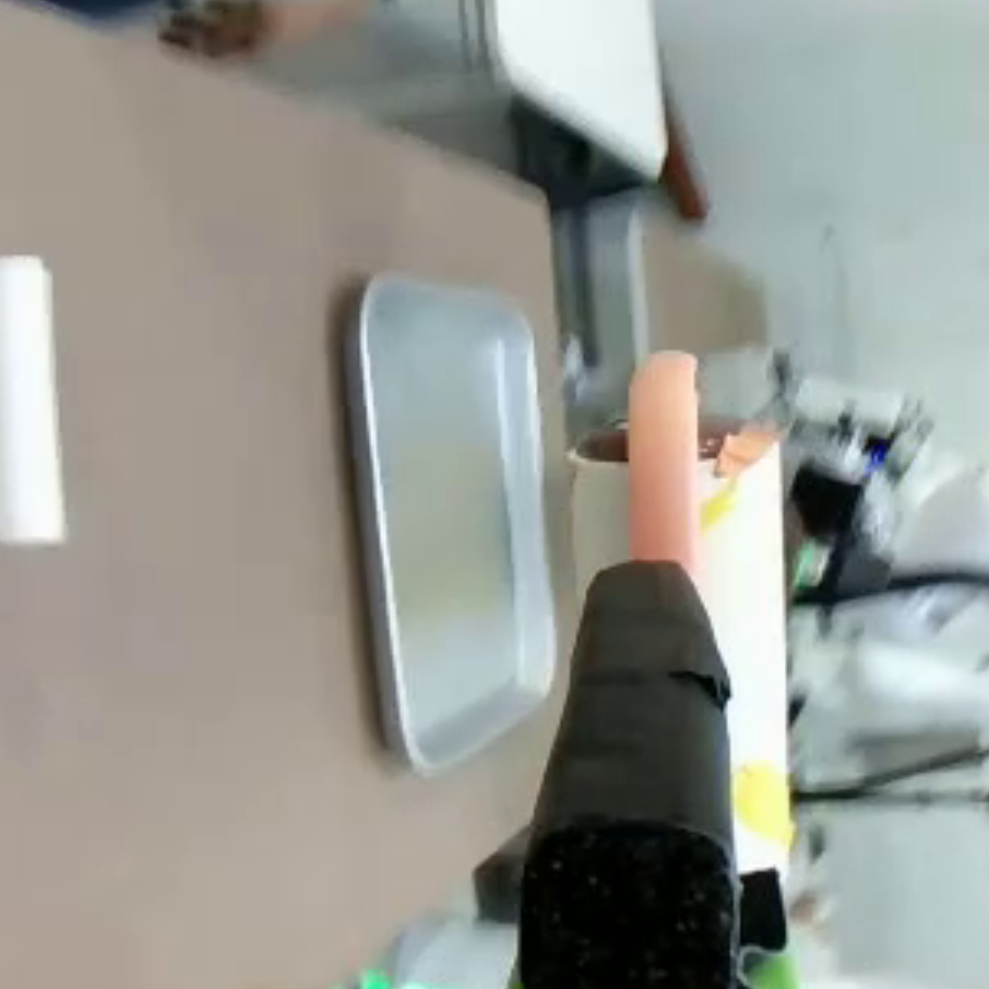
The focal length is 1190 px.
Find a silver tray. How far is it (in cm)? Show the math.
Location: (437, 358)
Edge pixels: (434, 285), (473, 752)
Apparent size = √((473 - 434)² + (752 - 285)²) = 469 px
Real size ≈ 36.1 cm
Distance from the camera = focal length · real size / apparent size = 1190 · 36.1 / 469 = 91.6 cm
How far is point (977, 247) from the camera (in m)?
3.366
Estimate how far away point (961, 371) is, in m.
3.457
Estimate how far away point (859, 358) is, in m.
3.593
